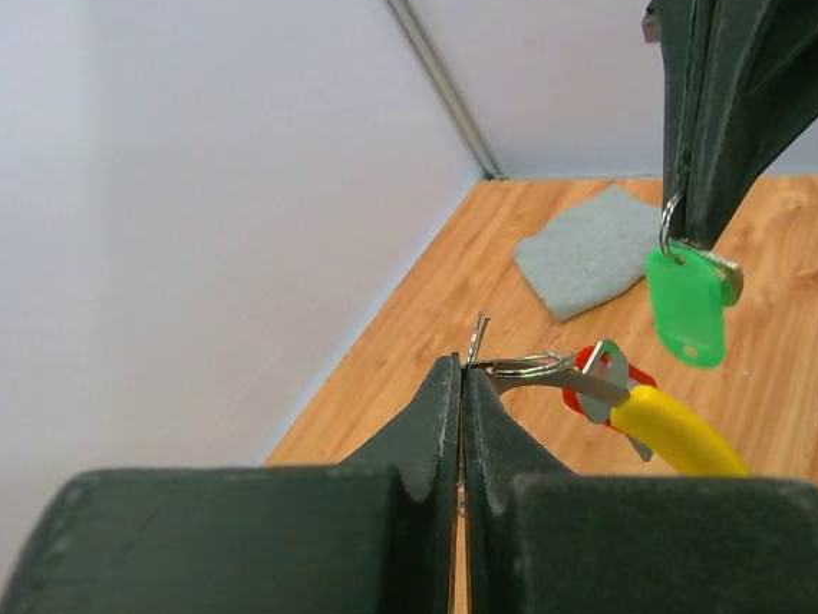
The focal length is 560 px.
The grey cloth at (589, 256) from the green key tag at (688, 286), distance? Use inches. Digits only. 23.1
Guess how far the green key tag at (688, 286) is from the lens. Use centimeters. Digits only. 14.9
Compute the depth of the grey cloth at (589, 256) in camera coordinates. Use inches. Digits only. 28.5
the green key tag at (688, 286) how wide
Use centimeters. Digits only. 2.3
